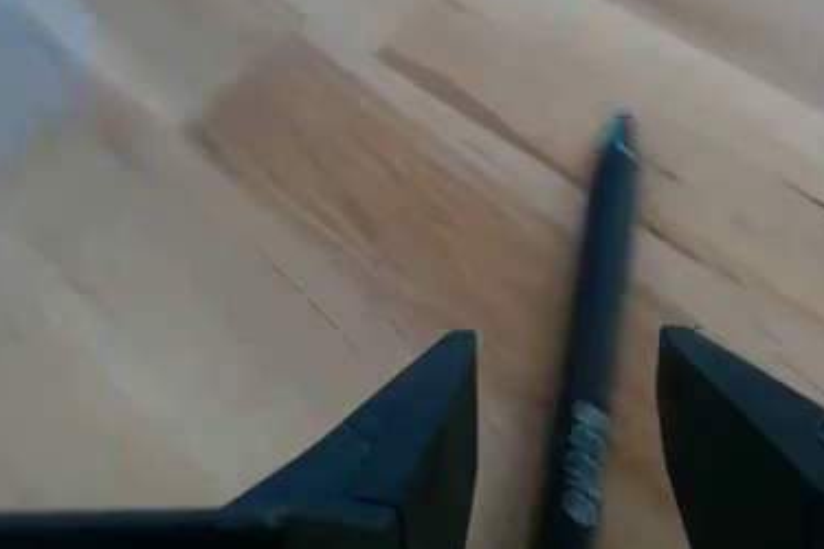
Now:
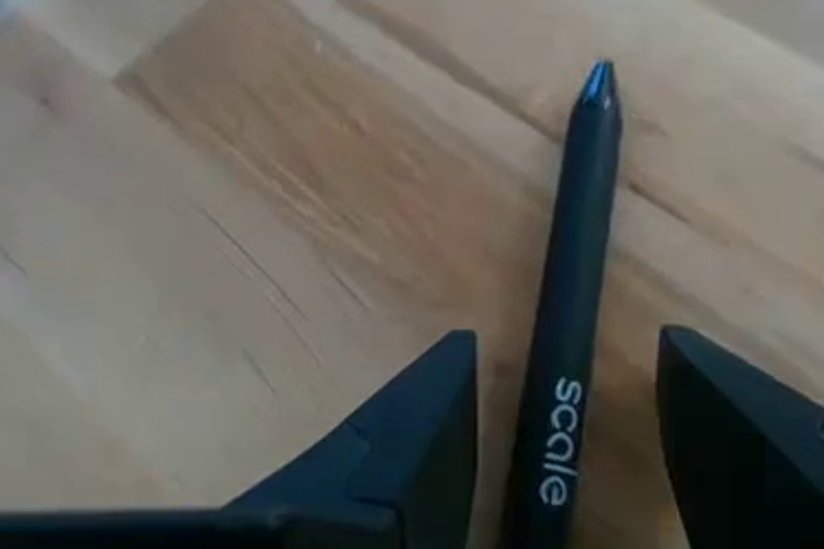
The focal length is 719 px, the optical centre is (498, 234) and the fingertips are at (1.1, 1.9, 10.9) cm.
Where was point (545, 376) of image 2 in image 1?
[569, 401]
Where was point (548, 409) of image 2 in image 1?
[568, 428]
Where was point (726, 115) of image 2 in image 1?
[737, 161]
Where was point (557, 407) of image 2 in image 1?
[575, 426]
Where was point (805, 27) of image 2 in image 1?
[812, 77]
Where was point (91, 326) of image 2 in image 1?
[160, 354]
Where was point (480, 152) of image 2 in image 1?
[510, 198]
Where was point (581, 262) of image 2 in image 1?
[604, 297]
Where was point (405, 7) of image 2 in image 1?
[440, 63]
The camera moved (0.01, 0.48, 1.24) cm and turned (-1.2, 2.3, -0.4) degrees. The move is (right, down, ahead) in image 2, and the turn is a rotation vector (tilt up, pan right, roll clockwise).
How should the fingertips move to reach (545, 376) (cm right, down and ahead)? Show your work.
Match in image 1: (569, 401)
Lens distortion: small, but the parallax is too slight for a reliable depth
Estimated depth ≈ 10.9 cm
Right of the camera = (x − centre x) × depth ÷ focal length = (545 − 498) × 10.9 ÷ 719 = 0.7 cm
Down from the camera = (y − centre y) × depth ÷ focal length = (376 − 234) × 10.9 ÷ 719 = 2.2 cm
Offset = (right, down, depth) − fingertips = (0.7, 2.2, 10.9) − (1.1, 1.9, 10.9) = (-0.4, 0.3, 0.0) cm
Between the fingers? yes
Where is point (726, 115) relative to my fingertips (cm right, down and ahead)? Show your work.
Match in image 1: (737, 161)
Lens distortion: small
Corrected for the turn = (737, 161) rotated by (1.2, -2.3, 0.4) degrees = (706, 148)
Parallax in y = 148 − 115 = 33 px
Pixels from centre = 148 − 234 = -86 px
Depth = (focal length × move down − pixels from centre × move ahead) ÷ parallax = (719 × 0.48 − (-86) × 1.24) ÷ 33 = (345.12 − (-106.64)) ÷ 33 = 451.76 ÷ 33 = 13.7 cm
Right of the camera = (x − centre x) × depth ÷ focal length = (726 − 498) × 13.7 ÷ 719 = 4.3 cm
Down from the camera = (y − centre y) × depth ÷ focal length = (115 − 234) × 13.7 ÷ 719 = -2.3 cm
Offset = (right, down, depth) − fingertips = (4.3, -2.3, 13.7) − (1.1, 1.9, 10.9) = (3.2, -4.2, 2.8) cm
Between the fingers? no
